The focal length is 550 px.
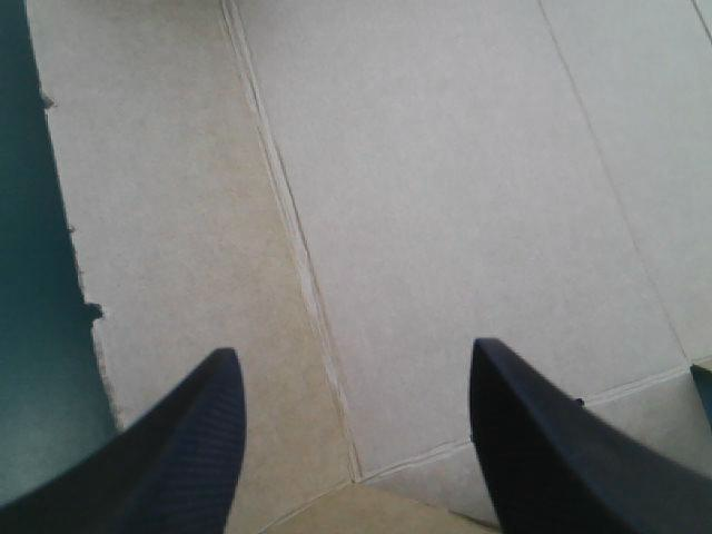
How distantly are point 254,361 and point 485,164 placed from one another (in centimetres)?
16.0

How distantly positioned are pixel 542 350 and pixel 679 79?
0.184 meters

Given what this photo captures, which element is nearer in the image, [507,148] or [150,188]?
[150,188]

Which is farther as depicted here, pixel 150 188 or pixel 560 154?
pixel 560 154

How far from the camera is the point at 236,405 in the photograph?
11.0 cm

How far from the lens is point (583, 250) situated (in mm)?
294

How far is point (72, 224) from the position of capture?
0.208m

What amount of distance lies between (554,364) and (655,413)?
5.6 cm

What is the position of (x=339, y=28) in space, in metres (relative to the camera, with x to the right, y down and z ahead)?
(-0.007, -0.118, 0.309)

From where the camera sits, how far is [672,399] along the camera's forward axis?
28.2 centimetres

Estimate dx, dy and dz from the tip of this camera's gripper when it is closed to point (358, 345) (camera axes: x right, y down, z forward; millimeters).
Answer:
(2, 20, 149)

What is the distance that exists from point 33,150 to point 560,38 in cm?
29.2

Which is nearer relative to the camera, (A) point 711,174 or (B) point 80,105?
(B) point 80,105

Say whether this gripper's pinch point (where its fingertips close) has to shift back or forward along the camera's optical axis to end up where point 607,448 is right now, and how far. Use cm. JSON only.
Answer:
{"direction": "back", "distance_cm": 4.5}

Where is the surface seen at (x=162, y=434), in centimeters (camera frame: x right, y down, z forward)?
(-2.8, 2.9, 8.3)

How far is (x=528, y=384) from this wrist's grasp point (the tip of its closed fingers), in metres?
0.039

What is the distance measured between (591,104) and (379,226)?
144mm

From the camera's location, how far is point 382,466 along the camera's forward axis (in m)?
0.258

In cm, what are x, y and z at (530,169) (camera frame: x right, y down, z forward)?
(9.7, -3.8, 30.1)

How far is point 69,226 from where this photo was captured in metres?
0.208

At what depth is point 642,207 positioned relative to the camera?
30.4 centimetres

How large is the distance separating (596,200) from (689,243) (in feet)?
0.180

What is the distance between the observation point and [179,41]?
0.292m

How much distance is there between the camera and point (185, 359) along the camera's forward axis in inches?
8.61

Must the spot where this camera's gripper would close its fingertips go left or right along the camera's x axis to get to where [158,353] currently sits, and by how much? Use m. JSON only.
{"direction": "left", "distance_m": 0.076}
